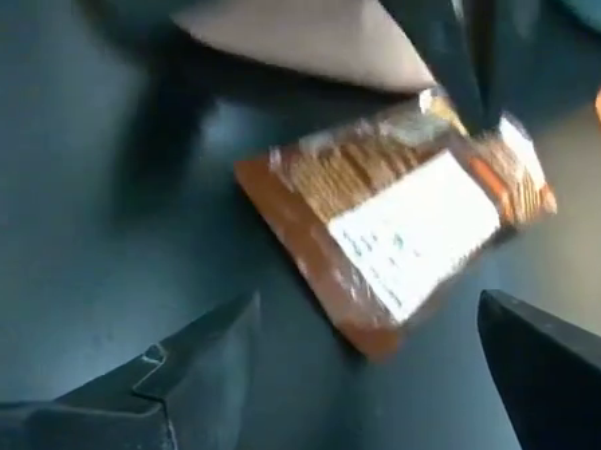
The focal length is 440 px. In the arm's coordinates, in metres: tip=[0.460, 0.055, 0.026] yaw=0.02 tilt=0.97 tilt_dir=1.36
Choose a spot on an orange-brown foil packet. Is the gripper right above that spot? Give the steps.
Orange-brown foil packet: pixel (396, 235)
Going straight down, the gripper lands at: (334, 355)
Offset right in the picture ≈ 0.017 m
Offset up in the picture ≈ 0.040 m
Picture right, in the arm's axes = (cos(yaw), sin(yaw)) = (cos(0.02), sin(0.02)) = (1.000, 0.020)
Picture up, in the arm's axes = (-sin(yaw), cos(yaw)) = (-0.020, 1.000)
Move = offset right · picture right + offset up · picture up = 0.017 · (1.000, 0.020) + 0.040 · (-0.020, 1.000) = (0.016, 0.040) m
Goal = tip + move = (0.460, 0.055) + (0.016, 0.040) = (0.476, 0.095) m
Length of the move = √(0.016² + 0.040²) = 0.043 m
Lined up (within 0.02 m)? 0.043 ≥ 0.02, so no
